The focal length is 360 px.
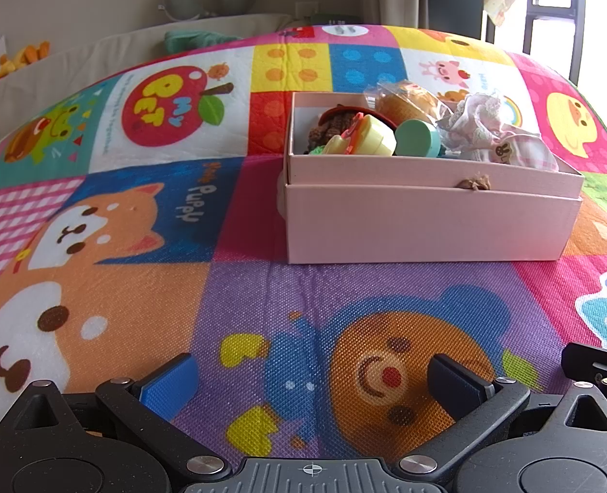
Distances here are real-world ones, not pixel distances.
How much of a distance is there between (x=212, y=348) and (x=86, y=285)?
104 millimetres

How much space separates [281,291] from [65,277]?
148 mm

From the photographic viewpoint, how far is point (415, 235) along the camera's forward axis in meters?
0.198

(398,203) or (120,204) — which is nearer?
(398,203)

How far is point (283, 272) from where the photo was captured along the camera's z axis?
20.9cm

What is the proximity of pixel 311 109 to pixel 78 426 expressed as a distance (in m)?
0.332

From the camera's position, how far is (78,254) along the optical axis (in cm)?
22.6

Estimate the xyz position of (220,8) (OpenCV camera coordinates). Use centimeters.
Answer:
(-26.6, -77.1, 95.9)

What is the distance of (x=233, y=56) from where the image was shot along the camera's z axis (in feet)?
1.385

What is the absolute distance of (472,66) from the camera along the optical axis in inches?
17.06

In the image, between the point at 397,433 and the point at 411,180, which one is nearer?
the point at 397,433

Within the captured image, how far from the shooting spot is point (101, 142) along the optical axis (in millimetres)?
382

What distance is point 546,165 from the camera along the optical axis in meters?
0.187

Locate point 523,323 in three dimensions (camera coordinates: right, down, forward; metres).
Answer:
(0.121, 0.040, 0.169)

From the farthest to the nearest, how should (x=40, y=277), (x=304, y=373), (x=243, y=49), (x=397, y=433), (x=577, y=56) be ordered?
(x=577, y=56) → (x=243, y=49) → (x=40, y=277) → (x=304, y=373) → (x=397, y=433)

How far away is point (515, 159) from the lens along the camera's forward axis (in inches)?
7.63

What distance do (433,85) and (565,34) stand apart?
2.647m

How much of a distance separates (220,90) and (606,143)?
0.586 meters

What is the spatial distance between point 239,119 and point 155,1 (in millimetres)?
1012

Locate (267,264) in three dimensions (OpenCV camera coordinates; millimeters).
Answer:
(-21, 11, 215)

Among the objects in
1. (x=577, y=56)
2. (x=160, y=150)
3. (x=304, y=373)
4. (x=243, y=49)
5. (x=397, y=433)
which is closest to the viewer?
(x=397, y=433)

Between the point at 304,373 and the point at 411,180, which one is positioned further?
the point at 411,180

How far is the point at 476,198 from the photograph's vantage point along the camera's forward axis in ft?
0.599
